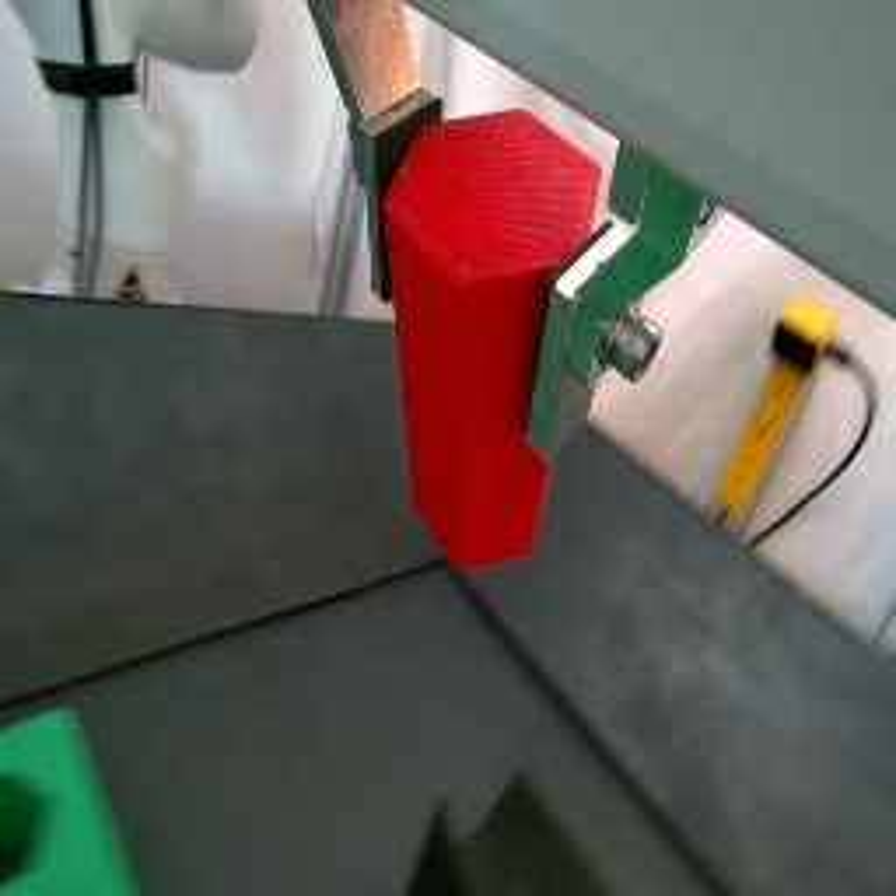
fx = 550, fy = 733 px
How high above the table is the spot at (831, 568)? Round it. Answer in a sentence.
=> Its height is 15 cm.
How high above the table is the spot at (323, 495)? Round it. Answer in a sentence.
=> Its height is 6 cm.
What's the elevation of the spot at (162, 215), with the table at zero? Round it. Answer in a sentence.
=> Its height is 17 cm.
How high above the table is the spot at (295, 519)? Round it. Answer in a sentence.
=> Its height is 5 cm.
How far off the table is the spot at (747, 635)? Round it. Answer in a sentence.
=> It's 11 cm up.
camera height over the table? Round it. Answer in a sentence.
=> The camera is at 34 cm.
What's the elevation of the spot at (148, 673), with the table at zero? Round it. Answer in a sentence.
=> It's 0 cm up.
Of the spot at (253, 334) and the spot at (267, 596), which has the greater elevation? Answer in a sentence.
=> It's the spot at (253, 334).
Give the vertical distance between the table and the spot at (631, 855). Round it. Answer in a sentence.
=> Its height is 0 cm.
